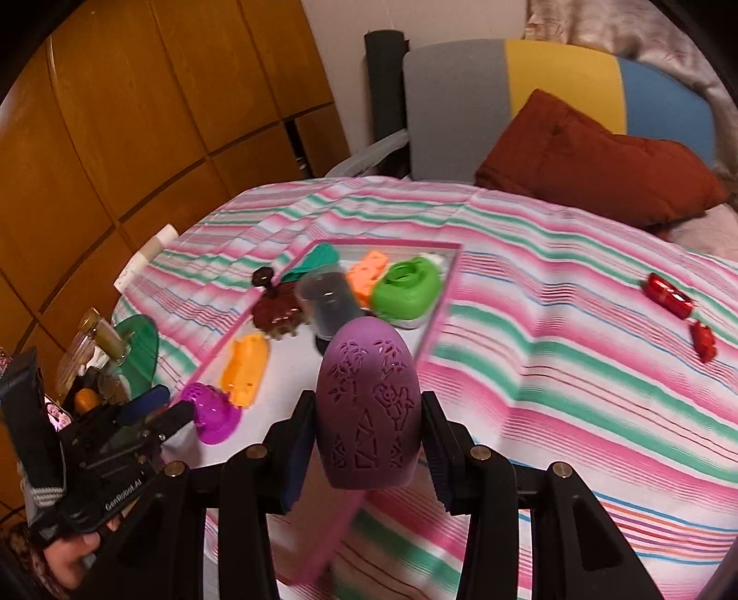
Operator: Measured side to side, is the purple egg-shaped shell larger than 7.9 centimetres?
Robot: No
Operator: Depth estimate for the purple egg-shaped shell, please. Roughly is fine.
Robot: I'd say 10 centimetres.
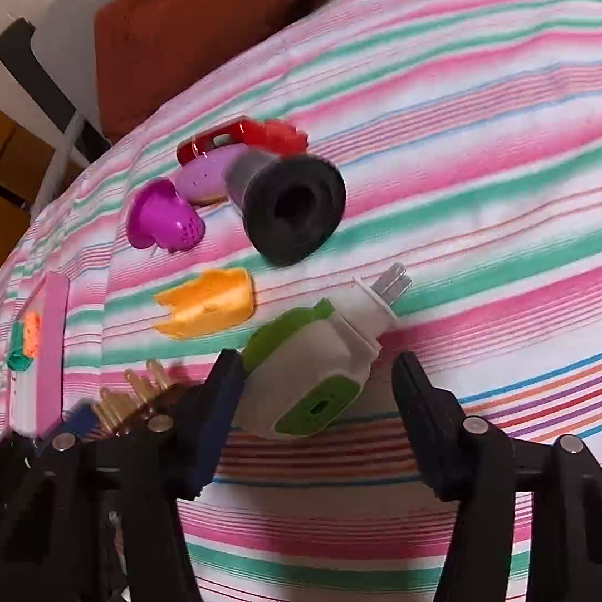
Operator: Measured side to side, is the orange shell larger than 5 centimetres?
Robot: No
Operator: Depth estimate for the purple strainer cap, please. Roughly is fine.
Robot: I'd say 22 centimetres.
